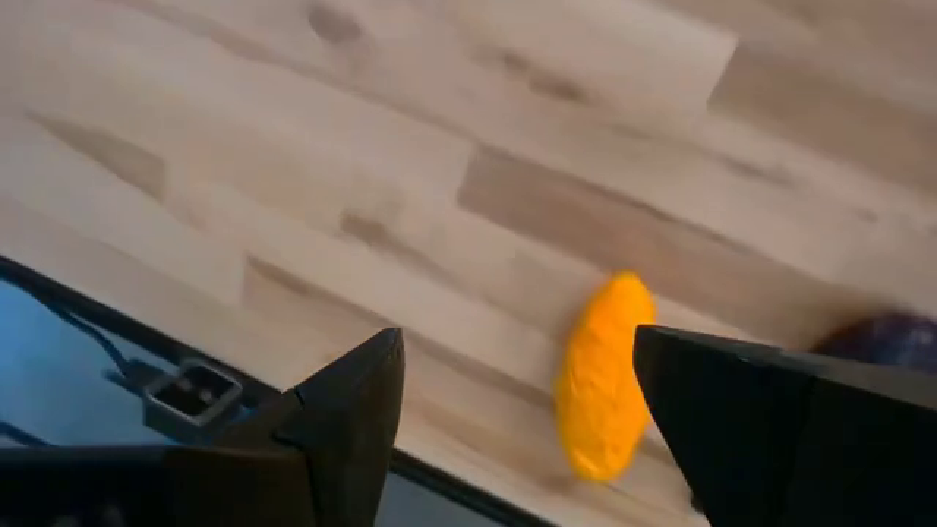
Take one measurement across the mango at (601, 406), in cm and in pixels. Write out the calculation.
True span ~ 10.7 cm
Edge pixels: (598, 482), (607, 279)
Span in the image = sqrt((607 - 598)**2 + (482 - 279)**2) = 203 px
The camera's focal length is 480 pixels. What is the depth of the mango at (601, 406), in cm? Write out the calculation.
Depth = focal length * true span / span in the image = 480 * 10.7 / 203 = 25.3 cm
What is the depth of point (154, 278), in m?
0.343
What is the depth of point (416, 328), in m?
0.308
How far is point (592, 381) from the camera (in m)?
0.236
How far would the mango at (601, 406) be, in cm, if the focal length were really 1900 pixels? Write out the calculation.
Depth = focal length * true span / span in the image = 1900 * 10.7 / 203 = 100.1 cm
